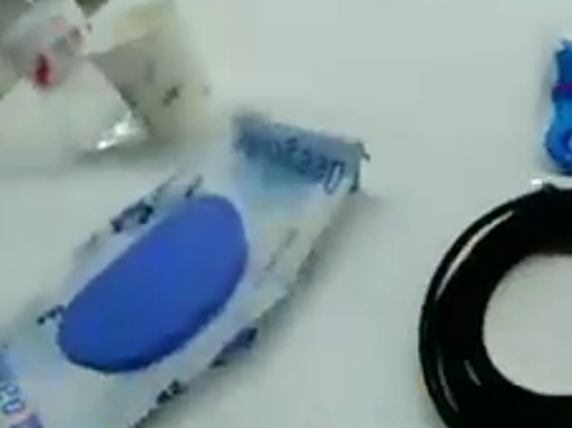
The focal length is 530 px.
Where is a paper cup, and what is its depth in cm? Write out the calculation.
Pixel: (147, 56)
Opposite edges: (121, 92), (195, 55)
Size in pixels = sqrt((195 - 121)^2 + (92 - 55)^2) = 83 px
True size: about 5.3 cm
Depth = focal length * true size / size in pixels = 530 * 5.3 / 83 = 33.8 cm
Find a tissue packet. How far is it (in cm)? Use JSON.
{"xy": [286, 177], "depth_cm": 25.7}
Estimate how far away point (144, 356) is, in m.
0.224
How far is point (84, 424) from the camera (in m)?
0.210
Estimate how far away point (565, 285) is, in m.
0.168
